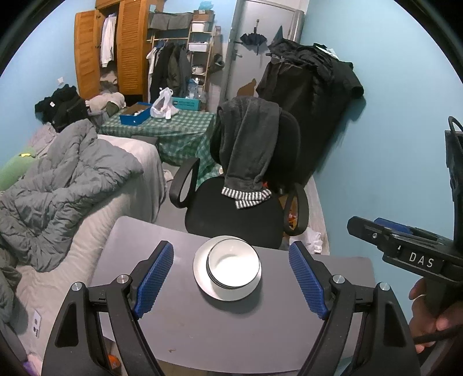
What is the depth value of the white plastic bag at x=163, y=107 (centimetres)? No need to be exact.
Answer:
144 centimetres
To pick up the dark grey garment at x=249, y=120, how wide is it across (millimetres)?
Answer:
252 millimetres
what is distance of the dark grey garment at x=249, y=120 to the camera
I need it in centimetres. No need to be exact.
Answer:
73 centimetres
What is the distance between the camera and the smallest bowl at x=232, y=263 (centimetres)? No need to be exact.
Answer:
34 centimetres
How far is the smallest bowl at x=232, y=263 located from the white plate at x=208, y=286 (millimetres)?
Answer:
87 millimetres
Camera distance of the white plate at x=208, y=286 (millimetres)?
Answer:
358 millimetres
